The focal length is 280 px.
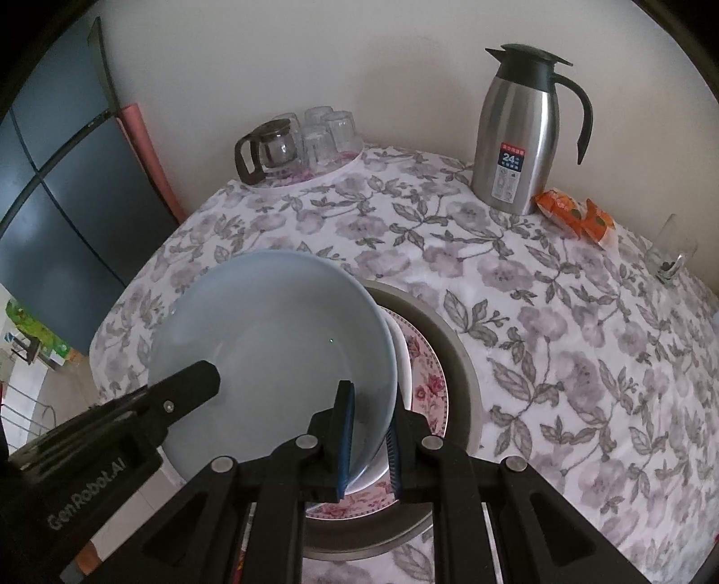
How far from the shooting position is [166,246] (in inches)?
17.16

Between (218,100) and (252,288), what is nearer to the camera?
(252,288)

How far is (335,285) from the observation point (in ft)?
0.41

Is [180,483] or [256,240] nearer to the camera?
[180,483]

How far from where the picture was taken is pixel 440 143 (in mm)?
494

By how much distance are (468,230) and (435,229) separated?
1.94 inches

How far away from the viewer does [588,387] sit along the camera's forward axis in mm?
224

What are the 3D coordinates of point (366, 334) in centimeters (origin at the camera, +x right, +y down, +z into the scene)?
(0.1, 0.7, 11.7)

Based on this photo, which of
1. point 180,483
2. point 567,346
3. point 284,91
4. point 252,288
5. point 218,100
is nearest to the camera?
point 252,288

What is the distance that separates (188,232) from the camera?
0.45 metres

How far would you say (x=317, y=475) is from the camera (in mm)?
66

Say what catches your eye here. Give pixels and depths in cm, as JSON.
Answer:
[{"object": "thermos", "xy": [517, 135], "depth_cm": 27.8}]

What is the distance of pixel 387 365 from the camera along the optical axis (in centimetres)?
10.1

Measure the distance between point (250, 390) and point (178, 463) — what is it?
0.195 ft

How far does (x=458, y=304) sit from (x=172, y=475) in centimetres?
38.4

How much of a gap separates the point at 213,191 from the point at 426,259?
1092 millimetres

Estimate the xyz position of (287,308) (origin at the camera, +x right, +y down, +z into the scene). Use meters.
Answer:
(-0.041, -0.004, 0.142)

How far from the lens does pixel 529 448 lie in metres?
0.21
